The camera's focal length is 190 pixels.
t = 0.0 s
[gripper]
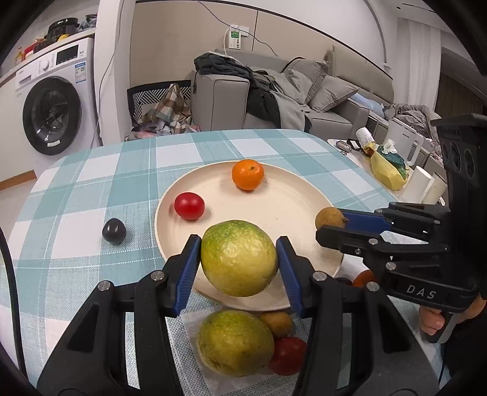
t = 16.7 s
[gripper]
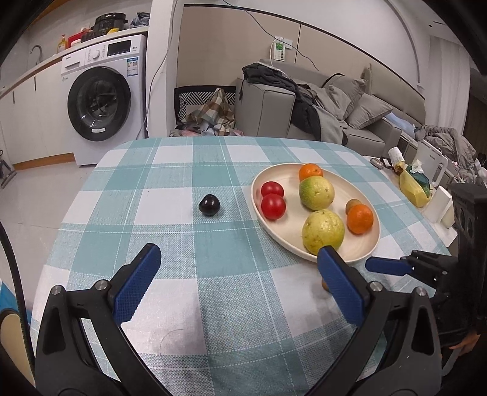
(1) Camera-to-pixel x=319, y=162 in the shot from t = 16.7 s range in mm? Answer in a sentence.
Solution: The camera sees pixel x=319, y=162 in the shot from t = 16.7 s at a depth of 456mm.
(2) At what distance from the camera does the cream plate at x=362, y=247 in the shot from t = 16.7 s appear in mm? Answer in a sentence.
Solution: The depth at the cream plate at x=362, y=247 in the shot from t = 16.7 s is 224mm.
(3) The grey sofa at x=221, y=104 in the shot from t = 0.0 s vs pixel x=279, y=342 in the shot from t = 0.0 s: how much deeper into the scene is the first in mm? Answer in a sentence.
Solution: Along the optical axis, the grey sofa at x=221, y=104 in the shot from t = 0.0 s is offset behind pixel x=279, y=342 in the shot from t = 0.0 s by 849mm.
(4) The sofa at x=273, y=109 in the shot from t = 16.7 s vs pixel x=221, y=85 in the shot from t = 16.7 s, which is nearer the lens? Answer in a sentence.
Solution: Measured from the camera, the closer of the sofa at x=273, y=109 in the shot from t = 16.7 s and pixel x=221, y=85 in the shot from t = 16.7 s is the sofa at x=273, y=109 in the shot from t = 16.7 s.
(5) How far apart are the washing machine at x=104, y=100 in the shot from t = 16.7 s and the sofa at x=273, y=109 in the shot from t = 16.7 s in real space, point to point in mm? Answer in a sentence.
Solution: The 3D distance between the washing machine at x=104, y=100 in the shot from t = 16.7 s and the sofa at x=273, y=109 in the shot from t = 16.7 s comes to 1141mm.
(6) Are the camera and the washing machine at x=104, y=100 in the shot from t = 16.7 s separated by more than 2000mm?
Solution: no
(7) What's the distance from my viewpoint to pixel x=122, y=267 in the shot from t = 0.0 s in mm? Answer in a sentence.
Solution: Pixel x=122, y=267 in the shot from t = 0.0 s is at a depth of 163mm.
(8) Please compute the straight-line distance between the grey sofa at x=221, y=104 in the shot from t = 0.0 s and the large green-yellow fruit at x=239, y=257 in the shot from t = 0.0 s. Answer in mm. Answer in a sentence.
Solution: The direct distance between the grey sofa at x=221, y=104 in the shot from t = 0.0 s and the large green-yellow fruit at x=239, y=257 in the shot from t = 0.0 s works out to 1018mm.
